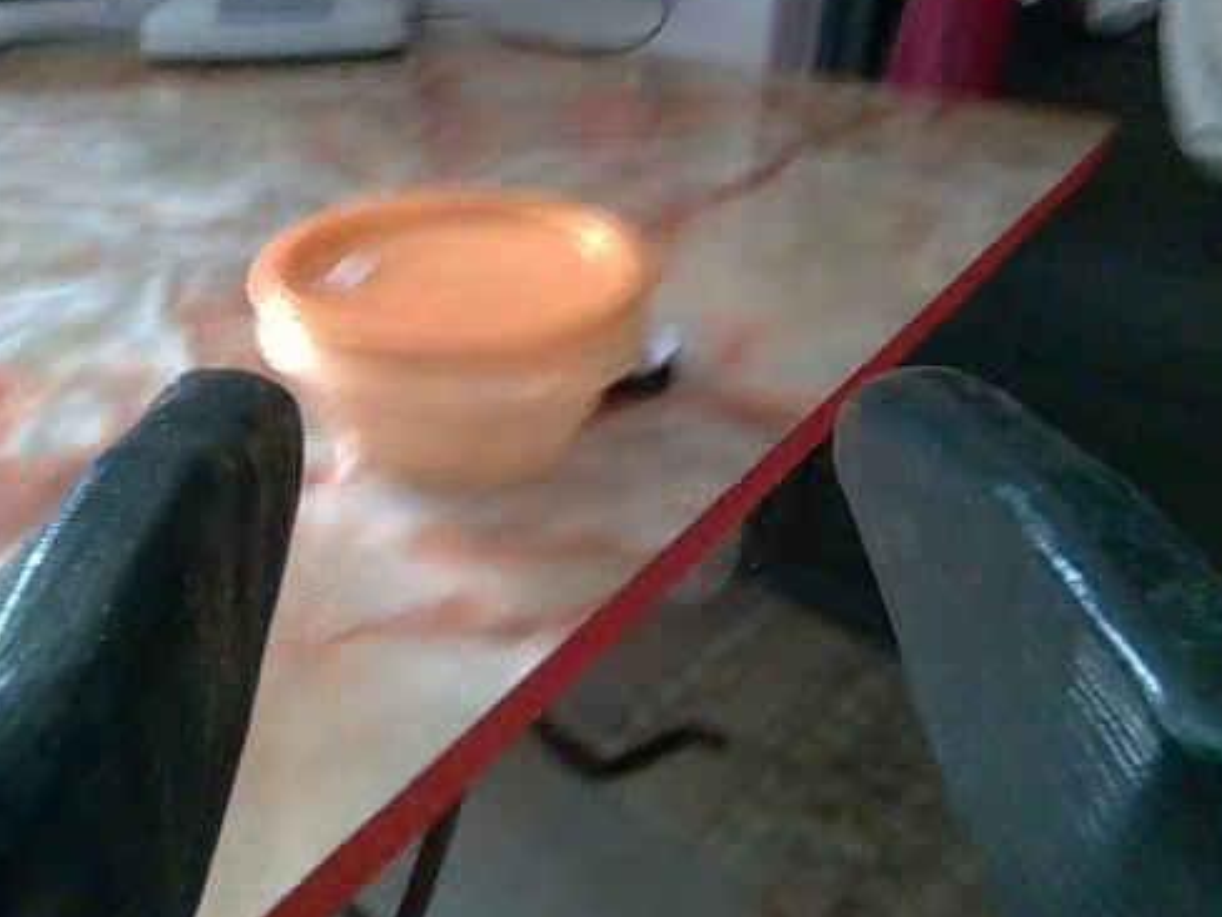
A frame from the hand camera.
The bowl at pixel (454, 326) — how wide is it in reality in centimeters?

11.9

